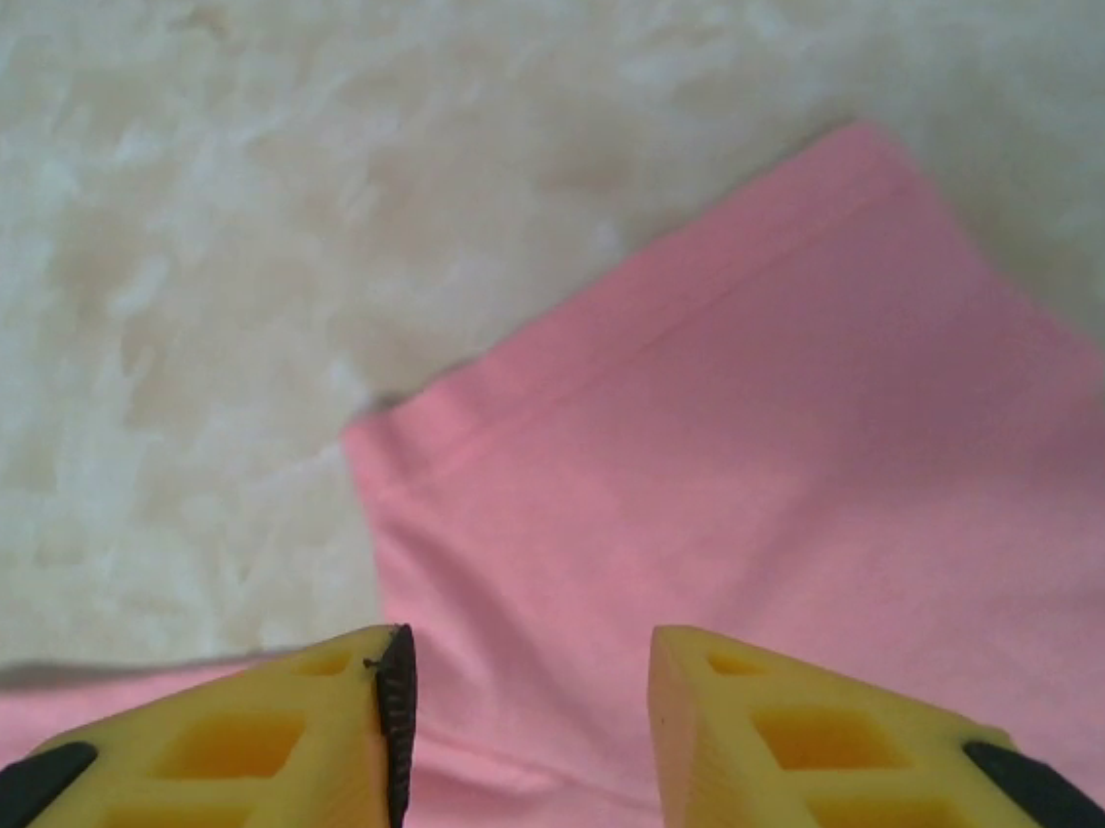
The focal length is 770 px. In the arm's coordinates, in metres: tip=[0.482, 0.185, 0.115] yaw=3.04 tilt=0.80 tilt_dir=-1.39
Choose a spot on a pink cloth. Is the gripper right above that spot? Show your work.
Pink cloth: at (801, 434)
Going straight down, the gripper lands at: (641, 642)
Gap right in the picture ≈ 0.042 m
Gap up in the picture ≈ 0.050 m
Picture right, in the arm's axes = (cos(yaw), sin(yaw)) = (cos(3.04), sin(3.04)) = (-0.995, 0.101)
Picture up, in the arm's axes = (-sin(yaw), cos(yaw)) = (-0.101, -0.995)
Move = gap right × picture right + gap up × picture up = 0.042 × (-0.995, 0.101) + 0.050 × (-0.101, -0.995) = (-0.047, -0.046) m
New position = tip + move = (0.482, 0.185) + (-0.047, -0.046) = (0.435, 0.139) m
Distance to move = √((-0.047)² + (-0.046)²) = 0.066 m
Lined up (within 0.02 m)? 0.066 ≥ 0.02, so no
